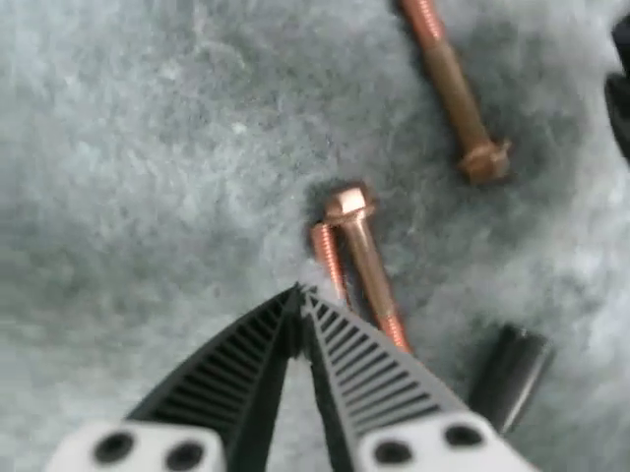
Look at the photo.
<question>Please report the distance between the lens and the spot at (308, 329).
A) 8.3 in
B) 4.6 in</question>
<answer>B</answer>
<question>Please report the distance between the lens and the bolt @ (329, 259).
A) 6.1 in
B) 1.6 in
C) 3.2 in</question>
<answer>A</answer>
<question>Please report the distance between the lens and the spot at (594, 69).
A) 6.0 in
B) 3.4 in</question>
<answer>A</answer>
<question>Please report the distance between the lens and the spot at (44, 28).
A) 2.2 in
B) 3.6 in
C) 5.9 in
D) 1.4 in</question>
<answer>C</answer>
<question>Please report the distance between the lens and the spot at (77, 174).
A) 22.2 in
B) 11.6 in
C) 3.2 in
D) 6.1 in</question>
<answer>D</answer>
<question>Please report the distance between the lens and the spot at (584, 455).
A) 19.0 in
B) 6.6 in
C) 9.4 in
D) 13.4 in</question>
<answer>B</answer>
